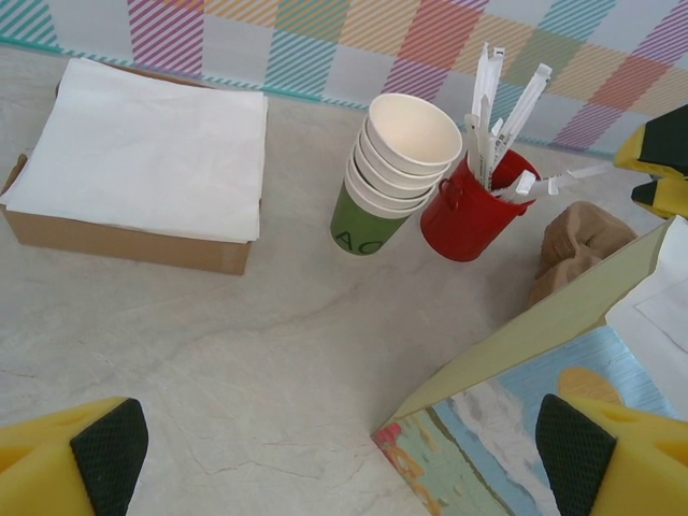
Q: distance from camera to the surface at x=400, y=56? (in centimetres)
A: ~59.9 cm
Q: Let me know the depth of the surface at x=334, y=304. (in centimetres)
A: ~44.8 cm
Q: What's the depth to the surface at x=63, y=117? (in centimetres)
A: ~39.7 cm
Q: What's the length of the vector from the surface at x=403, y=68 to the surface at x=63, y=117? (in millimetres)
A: ~442 mm
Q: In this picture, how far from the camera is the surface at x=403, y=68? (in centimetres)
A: ~61.5 cm
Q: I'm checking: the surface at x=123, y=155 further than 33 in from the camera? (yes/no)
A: no
